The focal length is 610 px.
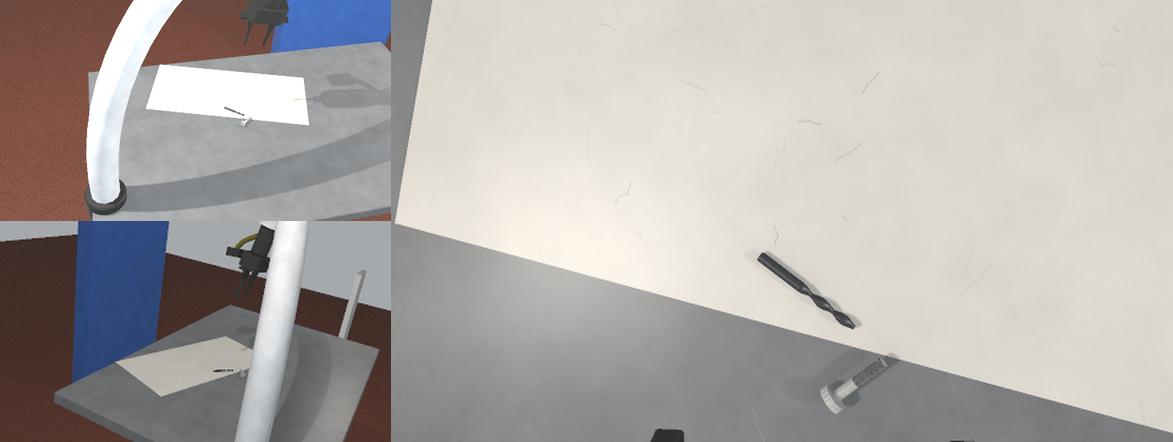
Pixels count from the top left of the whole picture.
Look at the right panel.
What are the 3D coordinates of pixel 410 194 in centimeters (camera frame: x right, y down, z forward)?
(-21.2, -1.6, 35.4)

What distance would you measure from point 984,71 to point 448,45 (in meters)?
0.290

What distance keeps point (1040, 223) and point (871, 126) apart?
95 millimetres

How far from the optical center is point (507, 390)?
1.147 feet

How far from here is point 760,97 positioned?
0.315 metres

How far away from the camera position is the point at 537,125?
33.8cm

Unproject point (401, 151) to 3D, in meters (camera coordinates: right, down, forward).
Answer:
(-0.217, -0.040, 0.355)

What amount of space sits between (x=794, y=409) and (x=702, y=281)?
0.271 ft

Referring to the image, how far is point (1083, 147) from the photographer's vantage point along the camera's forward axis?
0.287 m

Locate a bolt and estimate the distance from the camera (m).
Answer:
(850, 386), 0.302 m

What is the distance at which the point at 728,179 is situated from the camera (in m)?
0.320

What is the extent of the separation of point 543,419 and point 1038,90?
12.42 inches

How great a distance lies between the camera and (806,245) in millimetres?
314

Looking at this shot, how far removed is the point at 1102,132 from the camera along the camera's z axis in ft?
0.937

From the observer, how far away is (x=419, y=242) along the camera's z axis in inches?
14.00
